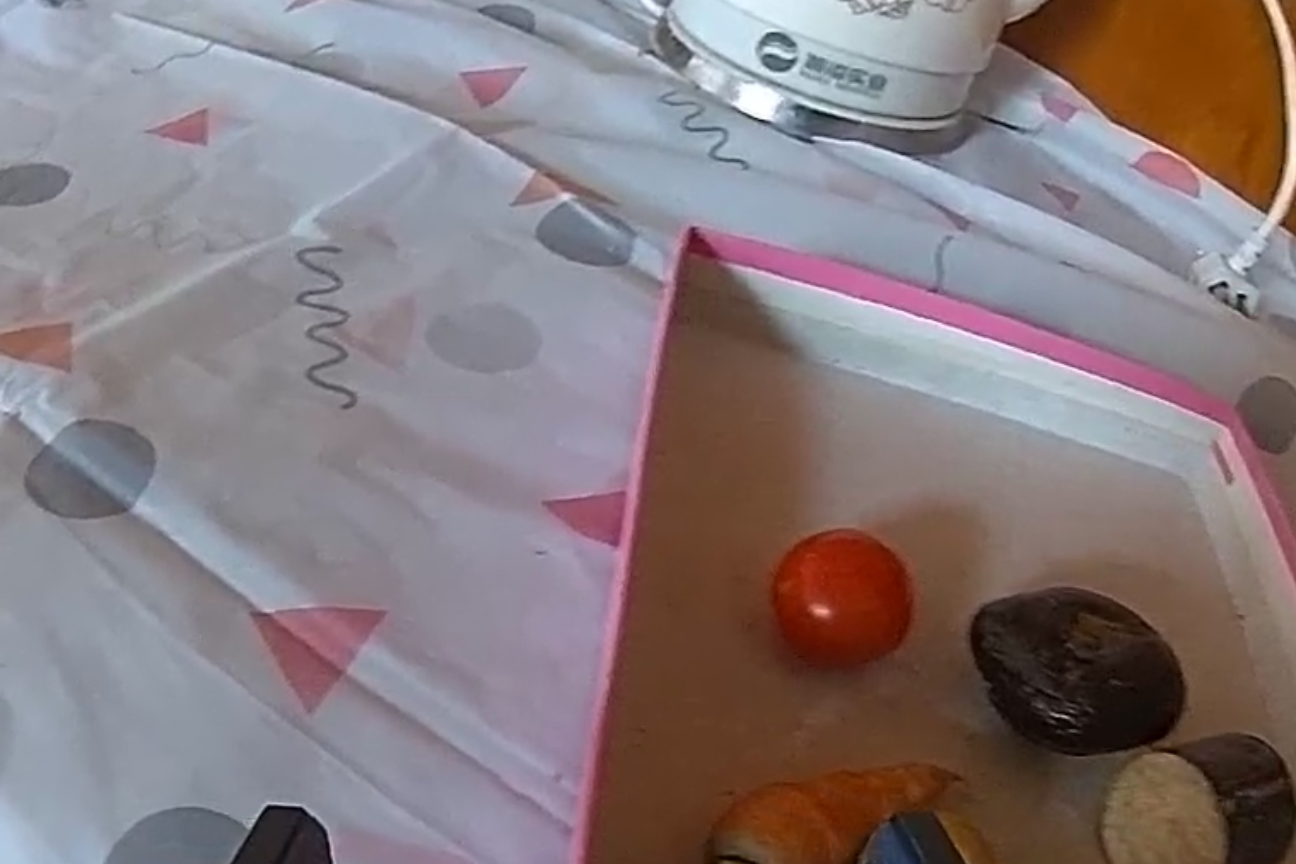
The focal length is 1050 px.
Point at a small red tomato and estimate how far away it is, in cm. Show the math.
Location: (844, 595)
Opposite edges: (772, 597), (912, 597)
Size in the image = 912 - 772 = 140 px
Real size ≈ 2.9 cm
Depth = focal length × real size / size in the image = 1050 × 2.9 / 140 = 21.8 cm
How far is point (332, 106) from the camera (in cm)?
34.2
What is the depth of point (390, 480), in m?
0.230
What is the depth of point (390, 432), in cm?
24.1
